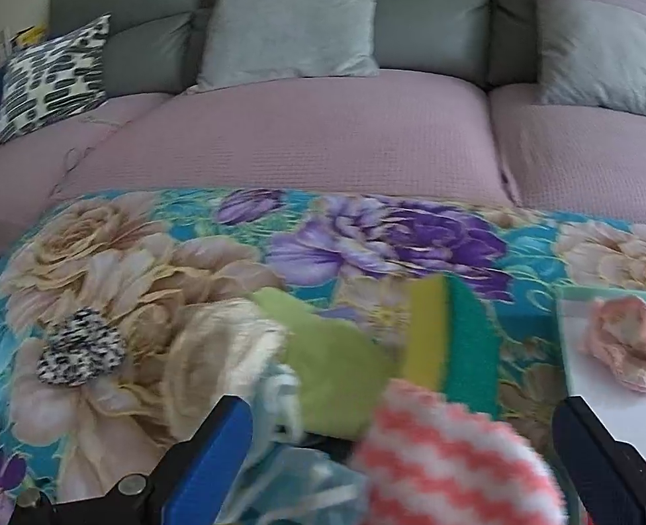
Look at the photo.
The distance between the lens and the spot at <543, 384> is 21.8 centimeters.
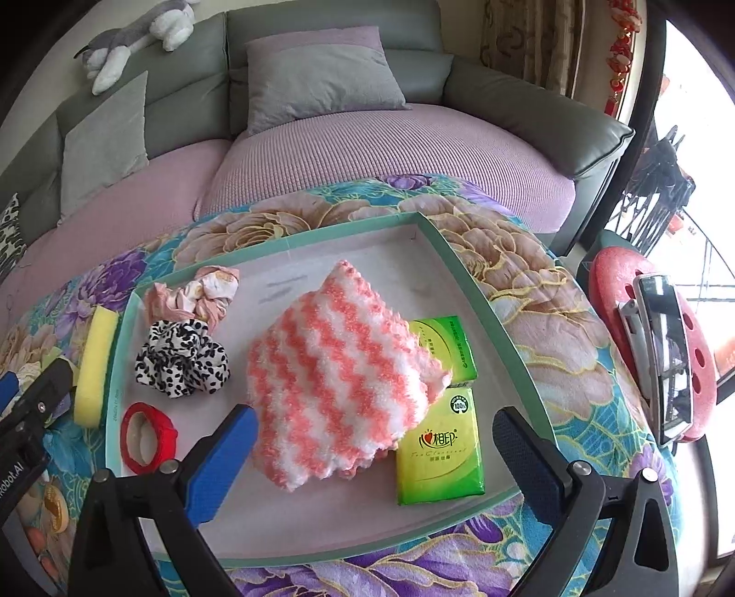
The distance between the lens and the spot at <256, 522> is 12.9 centimeters.
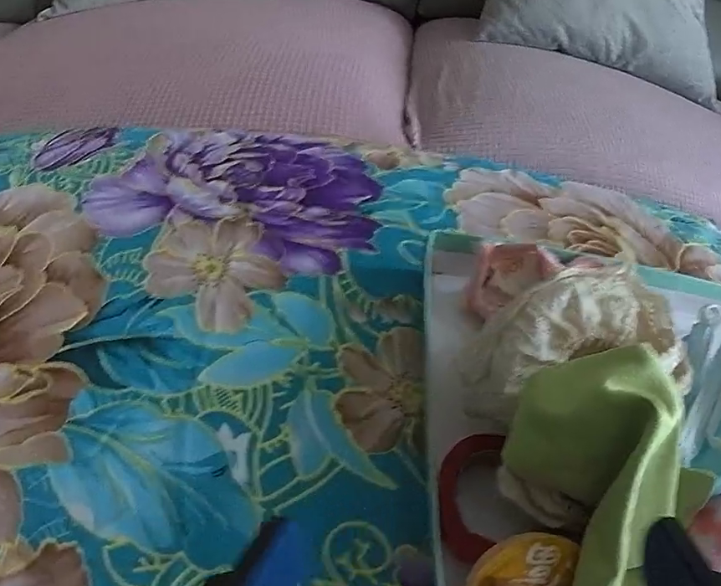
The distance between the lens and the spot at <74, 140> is 36.8 centimeters.
